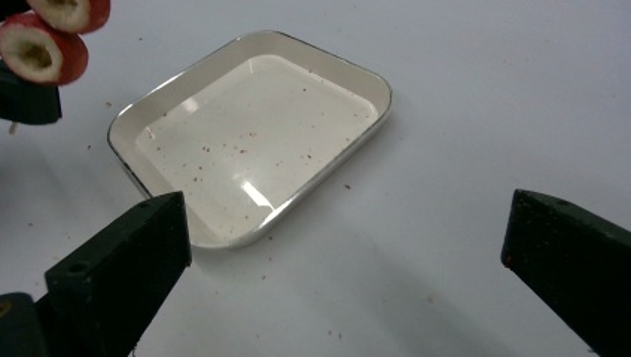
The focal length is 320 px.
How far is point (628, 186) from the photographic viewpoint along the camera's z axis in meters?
0.158

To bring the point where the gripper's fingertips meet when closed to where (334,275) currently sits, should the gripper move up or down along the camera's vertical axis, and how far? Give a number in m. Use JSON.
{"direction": "down", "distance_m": 0.040}

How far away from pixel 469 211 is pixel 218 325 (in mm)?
133

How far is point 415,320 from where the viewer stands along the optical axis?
0.137m

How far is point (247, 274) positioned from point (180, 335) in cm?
4.0

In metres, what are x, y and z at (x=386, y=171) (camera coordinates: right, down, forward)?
(0.041, -0.004, 0.185)

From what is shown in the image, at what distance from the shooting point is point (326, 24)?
288mm

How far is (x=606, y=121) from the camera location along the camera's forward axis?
183mm

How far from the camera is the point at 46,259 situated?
0.602 feet

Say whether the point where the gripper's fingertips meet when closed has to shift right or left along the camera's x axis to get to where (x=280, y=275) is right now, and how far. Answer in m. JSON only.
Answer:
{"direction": "left", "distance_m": 0.026}

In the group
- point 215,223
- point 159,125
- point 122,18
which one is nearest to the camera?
point 215,223

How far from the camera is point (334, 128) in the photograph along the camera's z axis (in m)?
0.206

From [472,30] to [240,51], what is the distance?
0.185 metres

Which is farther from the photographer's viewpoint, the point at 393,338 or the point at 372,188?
the point at 372,188

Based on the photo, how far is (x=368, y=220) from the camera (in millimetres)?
168

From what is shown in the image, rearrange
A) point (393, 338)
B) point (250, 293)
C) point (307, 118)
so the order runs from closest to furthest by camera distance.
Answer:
point (393, 338) → point (250, 293) → point (307, 118)

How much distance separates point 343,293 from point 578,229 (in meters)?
0.102

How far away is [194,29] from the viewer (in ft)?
1.058

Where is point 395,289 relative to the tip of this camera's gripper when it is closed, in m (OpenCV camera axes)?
(0.027, 0.044, 0.034)

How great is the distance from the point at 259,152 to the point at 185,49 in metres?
0.166

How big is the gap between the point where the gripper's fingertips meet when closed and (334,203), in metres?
0.066

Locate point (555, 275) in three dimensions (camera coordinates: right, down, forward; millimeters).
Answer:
(53, 22, 71)

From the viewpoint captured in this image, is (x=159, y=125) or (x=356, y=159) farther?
(x=159, y=125)

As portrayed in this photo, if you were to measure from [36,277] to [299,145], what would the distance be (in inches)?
6.49

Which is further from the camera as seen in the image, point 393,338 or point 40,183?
point 40,183

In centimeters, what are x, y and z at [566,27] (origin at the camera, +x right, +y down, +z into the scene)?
(18.5, -11.1, 23.7)

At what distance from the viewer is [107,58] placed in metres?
0.313
